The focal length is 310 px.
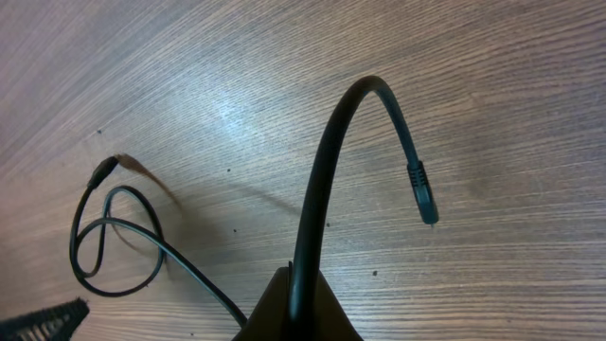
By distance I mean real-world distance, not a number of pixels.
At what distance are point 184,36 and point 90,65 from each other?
0.139 meters

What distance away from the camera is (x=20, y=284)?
0.561m

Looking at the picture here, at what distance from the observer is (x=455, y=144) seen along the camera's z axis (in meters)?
0.203

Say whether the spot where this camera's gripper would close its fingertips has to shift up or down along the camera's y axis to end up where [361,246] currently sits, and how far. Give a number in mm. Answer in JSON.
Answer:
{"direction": "down", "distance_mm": 28}

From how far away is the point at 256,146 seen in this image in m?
0.268

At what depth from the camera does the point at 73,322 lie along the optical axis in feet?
0.885

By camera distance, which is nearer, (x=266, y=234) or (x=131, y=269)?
(x=266, y=234)

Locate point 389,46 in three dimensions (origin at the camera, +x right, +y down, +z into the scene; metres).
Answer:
(0.060, -0.082, 0.204)

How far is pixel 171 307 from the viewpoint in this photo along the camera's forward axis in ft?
1.254

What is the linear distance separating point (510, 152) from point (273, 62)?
0.178m

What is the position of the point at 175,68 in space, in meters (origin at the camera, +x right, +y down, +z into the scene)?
(-0.115, -0.093, 0.282)

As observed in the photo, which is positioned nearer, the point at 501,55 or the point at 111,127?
the point at 501,55

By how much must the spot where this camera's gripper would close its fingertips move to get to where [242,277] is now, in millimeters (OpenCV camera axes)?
(-59, 76, 221)

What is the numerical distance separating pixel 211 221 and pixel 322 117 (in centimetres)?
16.2

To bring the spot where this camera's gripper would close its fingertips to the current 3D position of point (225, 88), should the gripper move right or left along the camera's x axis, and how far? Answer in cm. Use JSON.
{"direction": "left", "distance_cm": 6.4}

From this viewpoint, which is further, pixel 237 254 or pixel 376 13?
pixel 237 254

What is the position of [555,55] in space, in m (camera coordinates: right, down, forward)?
(0.143, -0.064, 0.170)

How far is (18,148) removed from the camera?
439 millimetres

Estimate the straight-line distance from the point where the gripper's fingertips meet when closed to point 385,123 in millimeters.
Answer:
153

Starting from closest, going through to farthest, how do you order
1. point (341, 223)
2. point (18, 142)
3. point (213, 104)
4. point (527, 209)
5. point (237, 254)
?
point (527, 209) → point (341, 223) → point (213, 104) → point (237, 254) → point (18, 142)

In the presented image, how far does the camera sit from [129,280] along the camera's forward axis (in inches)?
16.01

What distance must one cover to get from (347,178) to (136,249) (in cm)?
29.4

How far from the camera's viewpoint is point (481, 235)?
0.691ft

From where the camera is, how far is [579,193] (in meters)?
0.182

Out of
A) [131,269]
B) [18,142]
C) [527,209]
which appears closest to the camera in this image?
[527,209]

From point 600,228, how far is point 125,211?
1.426 feet

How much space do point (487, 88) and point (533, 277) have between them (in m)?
0.130
